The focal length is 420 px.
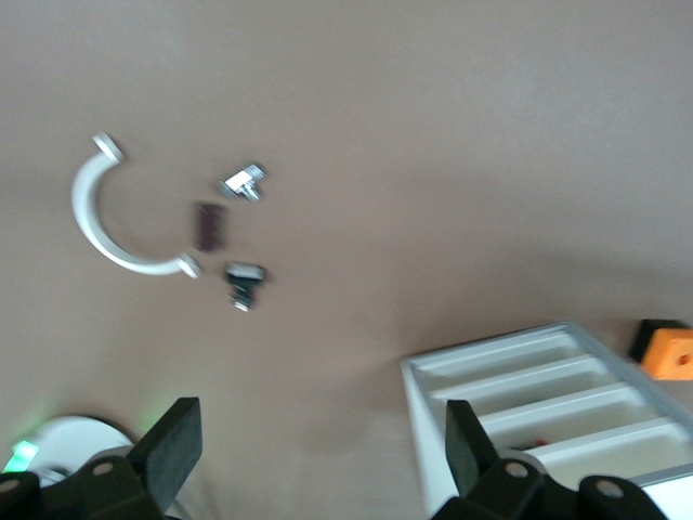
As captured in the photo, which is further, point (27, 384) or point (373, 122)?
point (27, 384)

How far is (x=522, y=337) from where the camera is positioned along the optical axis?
0.673 meters

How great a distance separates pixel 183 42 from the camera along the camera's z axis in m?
0.481

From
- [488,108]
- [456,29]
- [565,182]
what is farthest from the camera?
[565,182]

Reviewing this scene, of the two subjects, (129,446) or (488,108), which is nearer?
(488,108)

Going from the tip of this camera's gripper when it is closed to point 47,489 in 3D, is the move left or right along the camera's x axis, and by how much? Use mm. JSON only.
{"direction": "left", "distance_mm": 65}

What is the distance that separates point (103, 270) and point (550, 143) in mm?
638

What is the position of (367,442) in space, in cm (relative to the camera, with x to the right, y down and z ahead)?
(3.1, 31.5, 74.2)

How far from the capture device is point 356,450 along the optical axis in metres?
0.746

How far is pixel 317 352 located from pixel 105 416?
35.4 cm

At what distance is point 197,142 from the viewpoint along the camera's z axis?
52.3cm

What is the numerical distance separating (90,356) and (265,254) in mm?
310

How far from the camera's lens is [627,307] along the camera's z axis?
0.692m

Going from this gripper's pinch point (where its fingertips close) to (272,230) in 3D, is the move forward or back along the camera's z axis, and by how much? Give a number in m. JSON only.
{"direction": "forward", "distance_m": 0.412}

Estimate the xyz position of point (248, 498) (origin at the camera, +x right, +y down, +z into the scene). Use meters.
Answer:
(-0.186, 0.429, 0.763)

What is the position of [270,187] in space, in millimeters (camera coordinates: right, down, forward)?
(-105, -101, 555)

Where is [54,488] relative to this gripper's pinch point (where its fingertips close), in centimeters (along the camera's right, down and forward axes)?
(-6.4, -0.6, -5.9)

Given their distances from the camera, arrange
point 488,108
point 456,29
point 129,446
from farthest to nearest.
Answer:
1. point 129,446
2. point 488,108
3. point 456,29

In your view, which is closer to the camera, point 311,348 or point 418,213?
point 418,213

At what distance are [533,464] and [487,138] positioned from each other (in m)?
0.521

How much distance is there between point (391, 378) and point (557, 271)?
0.313 m

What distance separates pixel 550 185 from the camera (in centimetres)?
59.6

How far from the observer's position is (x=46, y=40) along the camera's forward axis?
46.6 cm

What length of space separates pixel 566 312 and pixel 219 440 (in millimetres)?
616

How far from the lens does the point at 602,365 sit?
597 millimetres

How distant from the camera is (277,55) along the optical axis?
496 millimetres

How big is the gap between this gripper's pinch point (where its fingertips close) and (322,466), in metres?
0.661
